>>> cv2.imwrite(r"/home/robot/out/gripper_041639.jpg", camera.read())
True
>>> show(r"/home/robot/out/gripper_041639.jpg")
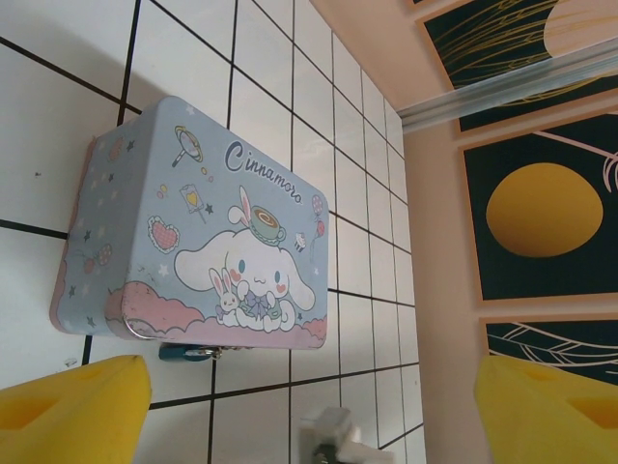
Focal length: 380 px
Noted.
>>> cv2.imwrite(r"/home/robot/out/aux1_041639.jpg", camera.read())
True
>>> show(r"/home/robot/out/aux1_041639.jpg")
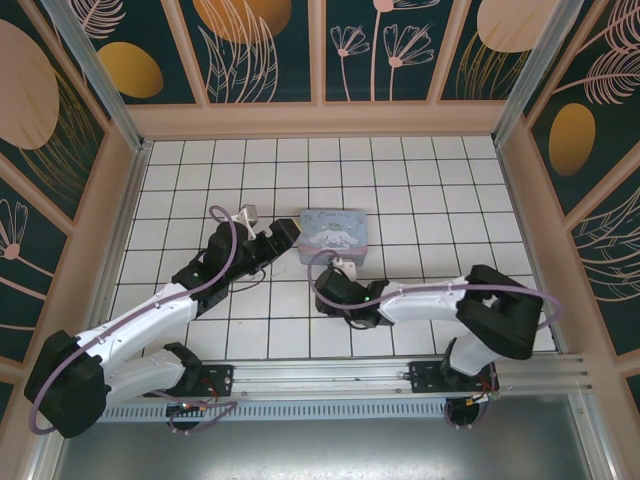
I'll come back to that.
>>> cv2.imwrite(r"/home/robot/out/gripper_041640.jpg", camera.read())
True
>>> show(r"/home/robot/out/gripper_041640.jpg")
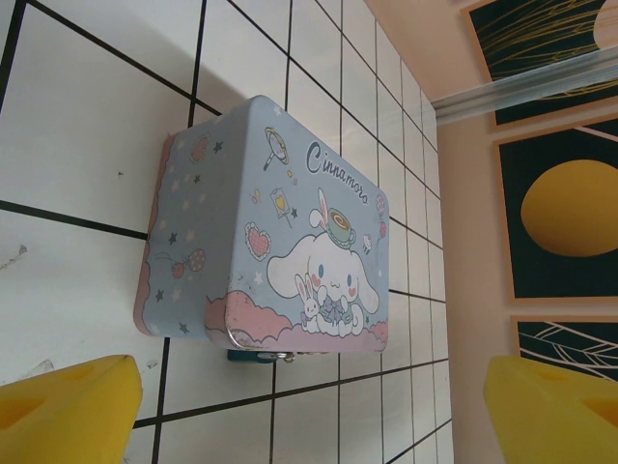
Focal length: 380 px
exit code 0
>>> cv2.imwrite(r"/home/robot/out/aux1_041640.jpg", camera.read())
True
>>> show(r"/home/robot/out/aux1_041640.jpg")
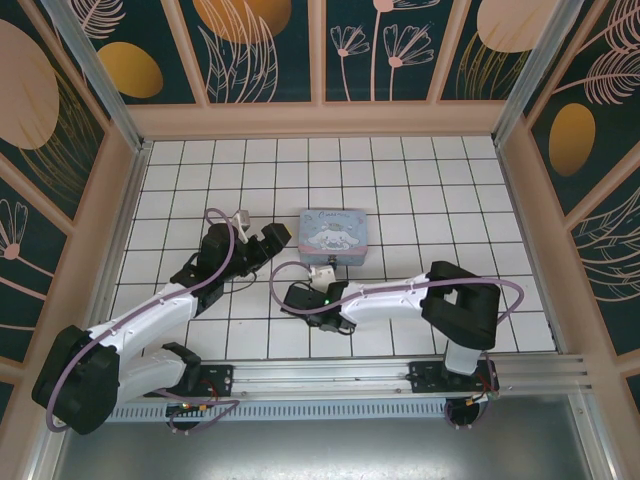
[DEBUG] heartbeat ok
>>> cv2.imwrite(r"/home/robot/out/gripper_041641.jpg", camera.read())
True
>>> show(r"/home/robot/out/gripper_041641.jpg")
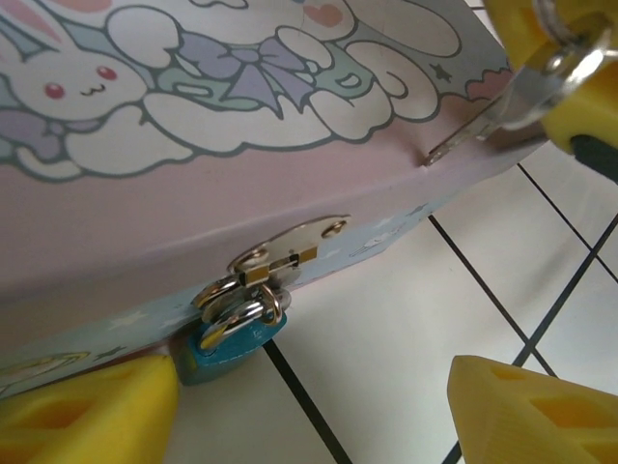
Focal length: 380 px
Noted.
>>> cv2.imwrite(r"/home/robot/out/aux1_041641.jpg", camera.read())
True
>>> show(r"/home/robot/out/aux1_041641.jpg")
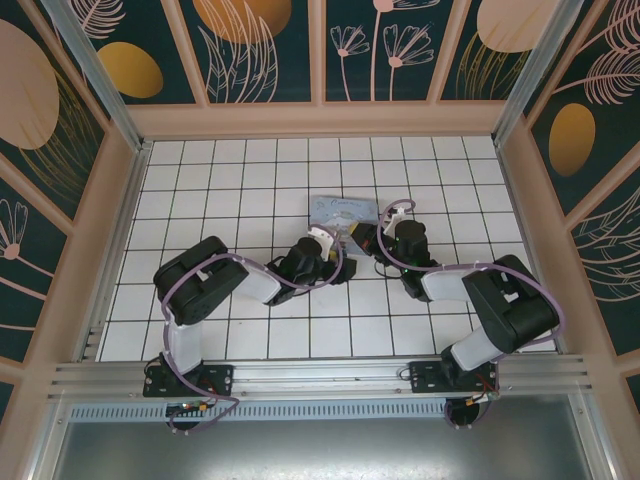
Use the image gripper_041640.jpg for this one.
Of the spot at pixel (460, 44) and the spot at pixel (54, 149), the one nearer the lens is the spot at pixel (54, 149).
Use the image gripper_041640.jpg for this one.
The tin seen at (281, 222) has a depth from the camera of 200 millimetres.
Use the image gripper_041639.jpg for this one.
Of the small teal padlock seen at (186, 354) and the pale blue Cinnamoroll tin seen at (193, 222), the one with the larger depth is the small teal padlock.
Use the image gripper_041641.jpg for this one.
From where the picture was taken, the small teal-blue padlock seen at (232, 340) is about 96 millimetres away.
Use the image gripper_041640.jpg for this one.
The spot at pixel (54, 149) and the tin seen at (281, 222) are 115 millimetres apart.
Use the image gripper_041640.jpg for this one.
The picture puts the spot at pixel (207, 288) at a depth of 174 millimetres.
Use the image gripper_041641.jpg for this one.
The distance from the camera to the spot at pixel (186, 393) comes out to 102 millimetres.
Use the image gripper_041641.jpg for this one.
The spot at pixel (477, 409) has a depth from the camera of 80 millimetres.
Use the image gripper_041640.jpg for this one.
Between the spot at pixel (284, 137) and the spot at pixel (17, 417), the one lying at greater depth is the spot at pixel (284, 137).
